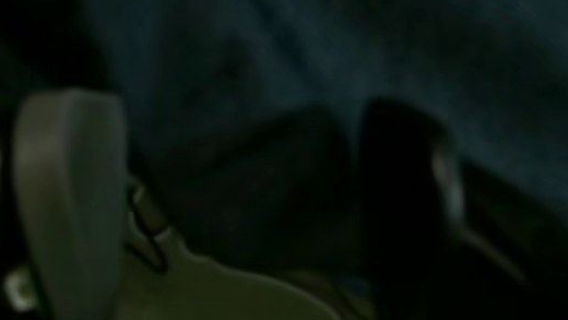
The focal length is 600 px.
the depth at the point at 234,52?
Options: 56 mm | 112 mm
112 mm
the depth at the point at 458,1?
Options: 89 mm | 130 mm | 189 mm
130 mm
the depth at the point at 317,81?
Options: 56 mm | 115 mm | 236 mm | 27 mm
115 mm
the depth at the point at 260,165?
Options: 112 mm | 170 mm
112 mm
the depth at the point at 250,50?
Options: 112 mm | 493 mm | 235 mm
112 mm
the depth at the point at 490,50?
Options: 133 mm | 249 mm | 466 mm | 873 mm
133 mm
